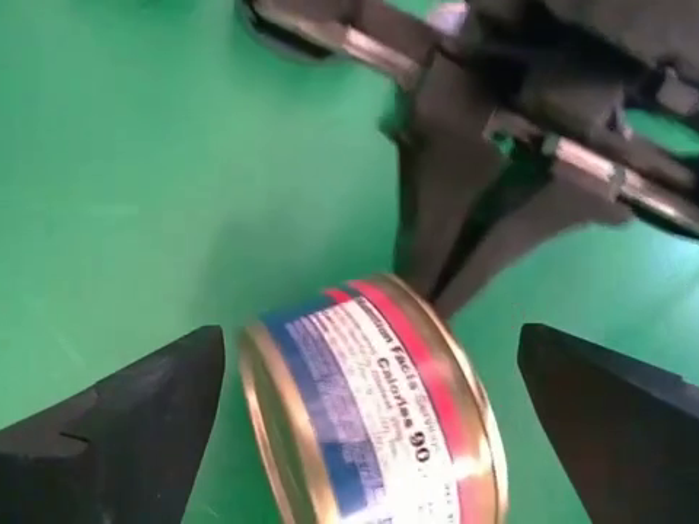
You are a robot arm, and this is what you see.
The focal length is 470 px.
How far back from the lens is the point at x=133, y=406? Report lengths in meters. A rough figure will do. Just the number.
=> 0.07
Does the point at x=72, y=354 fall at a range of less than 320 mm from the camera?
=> yes
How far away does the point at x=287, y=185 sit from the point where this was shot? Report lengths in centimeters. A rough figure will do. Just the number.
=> 23
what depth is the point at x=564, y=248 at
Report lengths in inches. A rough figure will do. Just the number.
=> 10
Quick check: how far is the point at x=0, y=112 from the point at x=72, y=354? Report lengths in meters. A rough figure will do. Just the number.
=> 0.11
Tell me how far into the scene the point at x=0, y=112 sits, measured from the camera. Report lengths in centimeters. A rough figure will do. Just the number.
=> 19
